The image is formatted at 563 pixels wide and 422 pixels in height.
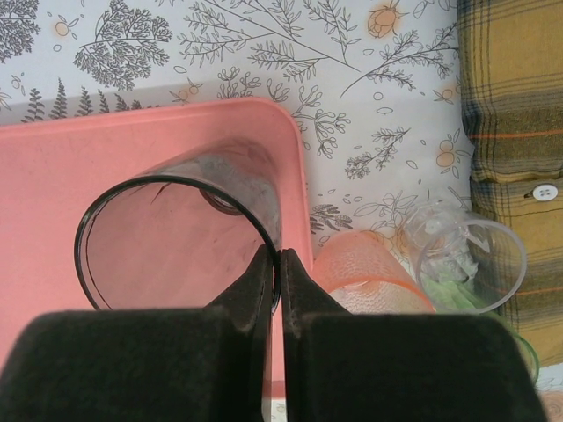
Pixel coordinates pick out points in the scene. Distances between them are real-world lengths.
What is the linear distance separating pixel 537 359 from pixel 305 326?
249mm

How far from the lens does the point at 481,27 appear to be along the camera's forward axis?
0.20 m

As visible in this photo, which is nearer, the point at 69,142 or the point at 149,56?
the point at 149,56

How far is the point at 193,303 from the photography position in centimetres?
16.3

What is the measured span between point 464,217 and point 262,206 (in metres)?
0.18

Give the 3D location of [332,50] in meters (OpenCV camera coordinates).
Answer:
(0.034, -0.110, 0.237)

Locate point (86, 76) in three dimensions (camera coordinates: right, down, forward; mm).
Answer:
(-145, -98, 253)

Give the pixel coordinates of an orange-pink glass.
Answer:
[361,265]

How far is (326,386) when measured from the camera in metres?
0.03

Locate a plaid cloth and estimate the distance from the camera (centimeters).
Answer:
(515,132), 20.7 centimeters

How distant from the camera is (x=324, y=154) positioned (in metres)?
0.26

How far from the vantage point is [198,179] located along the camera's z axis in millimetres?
125

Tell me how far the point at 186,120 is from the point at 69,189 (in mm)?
116

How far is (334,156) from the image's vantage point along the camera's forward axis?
10.25 inches

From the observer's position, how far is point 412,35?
0.23 meters

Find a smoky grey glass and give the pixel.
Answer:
(238, 176)

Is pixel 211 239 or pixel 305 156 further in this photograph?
pixel 305 156

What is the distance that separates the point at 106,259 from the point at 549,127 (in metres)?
0.25

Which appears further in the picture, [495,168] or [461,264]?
[461,264]

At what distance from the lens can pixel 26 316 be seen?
1.059 feet
